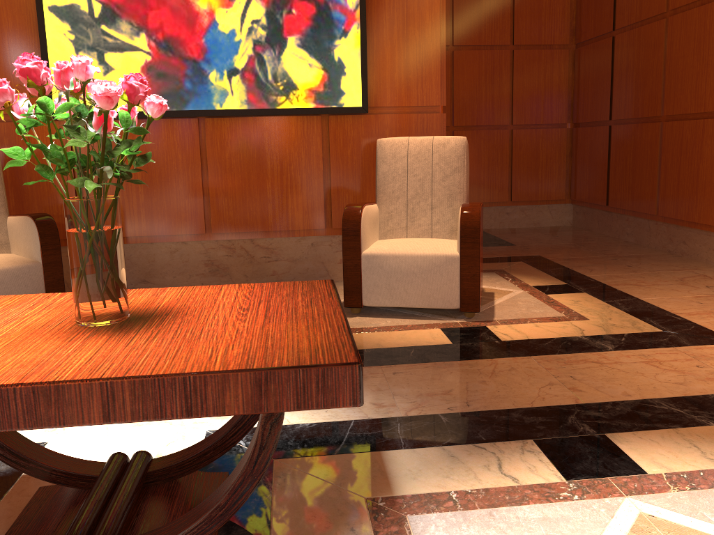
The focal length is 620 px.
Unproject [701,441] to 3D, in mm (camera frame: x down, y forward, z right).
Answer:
(609, 1892, 1054)

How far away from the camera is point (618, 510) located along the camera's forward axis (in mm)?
1550

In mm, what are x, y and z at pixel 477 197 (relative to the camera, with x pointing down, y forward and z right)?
(-478, 6504, 1274)

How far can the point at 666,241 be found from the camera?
16.5 feet

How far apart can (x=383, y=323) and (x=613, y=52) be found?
3.93 metres

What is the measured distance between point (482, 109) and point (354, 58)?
2741mm

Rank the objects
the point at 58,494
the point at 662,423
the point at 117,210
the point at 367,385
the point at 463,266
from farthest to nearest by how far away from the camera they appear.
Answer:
the point at 463,266 → the point at 367,385 → the point at 662,423 → the point at 58,494 → the point at 117,210

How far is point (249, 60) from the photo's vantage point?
389 centimetres

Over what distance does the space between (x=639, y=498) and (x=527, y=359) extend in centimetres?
105

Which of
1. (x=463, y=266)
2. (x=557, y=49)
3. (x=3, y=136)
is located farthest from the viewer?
(x=557, y=49)

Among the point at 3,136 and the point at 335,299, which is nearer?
the point at 335,299

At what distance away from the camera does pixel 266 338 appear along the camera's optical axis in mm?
1272

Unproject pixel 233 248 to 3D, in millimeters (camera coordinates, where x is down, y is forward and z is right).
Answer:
(37, 4164, -829)

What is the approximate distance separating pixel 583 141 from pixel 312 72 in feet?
11.4

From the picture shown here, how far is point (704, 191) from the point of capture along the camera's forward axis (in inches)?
176

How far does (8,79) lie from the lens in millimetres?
3819

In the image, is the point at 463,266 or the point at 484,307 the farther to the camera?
the point at 484,307

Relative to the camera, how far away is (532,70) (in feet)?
20.9

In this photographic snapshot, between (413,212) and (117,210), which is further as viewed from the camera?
(413,212)

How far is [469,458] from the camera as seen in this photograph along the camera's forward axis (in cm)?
182

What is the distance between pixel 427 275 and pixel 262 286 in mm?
1633

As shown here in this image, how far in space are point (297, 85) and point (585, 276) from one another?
7.59 feet

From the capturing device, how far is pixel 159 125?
13.0 ft
